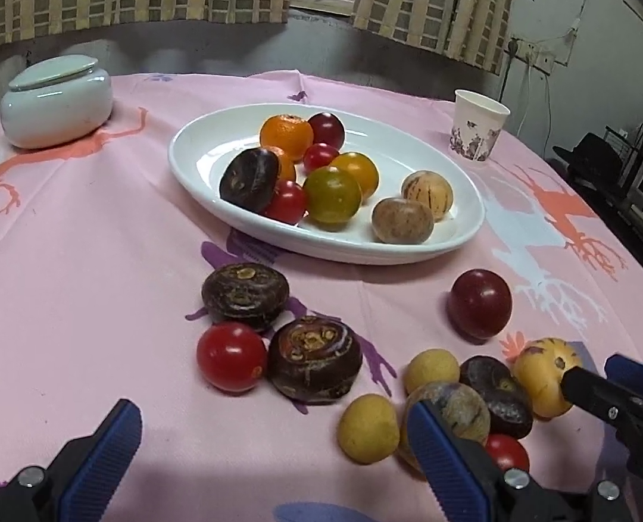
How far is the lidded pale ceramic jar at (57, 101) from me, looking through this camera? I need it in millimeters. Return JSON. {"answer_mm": 271}
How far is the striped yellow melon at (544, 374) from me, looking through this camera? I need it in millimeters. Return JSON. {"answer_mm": 162}
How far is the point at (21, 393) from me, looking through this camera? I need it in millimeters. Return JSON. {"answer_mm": 116}
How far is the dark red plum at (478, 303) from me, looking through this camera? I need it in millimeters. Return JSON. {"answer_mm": 192}
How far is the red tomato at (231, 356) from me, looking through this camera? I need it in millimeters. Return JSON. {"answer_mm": 138}
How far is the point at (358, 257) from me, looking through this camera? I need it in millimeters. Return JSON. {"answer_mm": 201}
